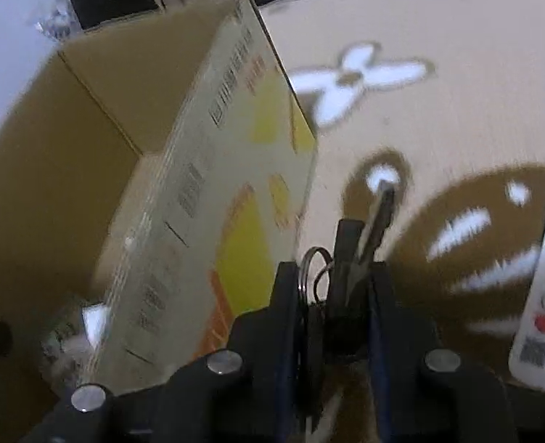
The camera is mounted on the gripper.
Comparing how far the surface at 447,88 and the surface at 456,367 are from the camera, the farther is the surface at 447,88.
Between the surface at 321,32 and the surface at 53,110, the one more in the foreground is the surface at 53,110.
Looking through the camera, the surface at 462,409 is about 66 mm away.
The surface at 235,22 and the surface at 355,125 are 116 mm apart.
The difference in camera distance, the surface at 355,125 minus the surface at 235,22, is 91 mm.
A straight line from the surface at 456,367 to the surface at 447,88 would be 222 mm long.
